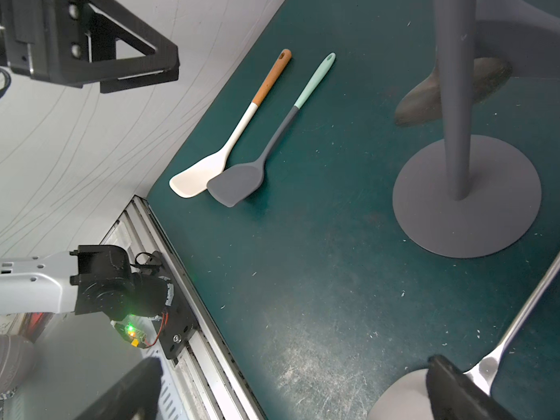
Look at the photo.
Moving straight along its axis, the tool tip reaches the level of the turner at (399, 419) after nine centimetres.
Pointing the fingers straight at the turner at (399, 419) calls for a shift of ten centimetres right and eighteen centimetres down.
To be level with the spatula at (239, 181), the gripper must still advance thirty-eight centimetres.
Relative to the gripper, the spatula at (239, 181) is on the left.
